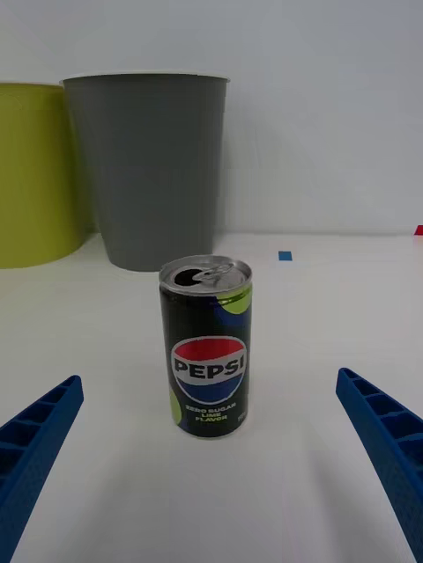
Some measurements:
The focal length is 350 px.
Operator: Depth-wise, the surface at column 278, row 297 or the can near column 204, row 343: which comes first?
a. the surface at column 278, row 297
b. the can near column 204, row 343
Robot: b. the can near column 204, row 343
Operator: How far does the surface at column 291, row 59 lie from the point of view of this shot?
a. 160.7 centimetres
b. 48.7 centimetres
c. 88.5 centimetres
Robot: b. 48.7 centimetres
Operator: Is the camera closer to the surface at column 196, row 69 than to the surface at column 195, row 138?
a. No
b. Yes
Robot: a. No
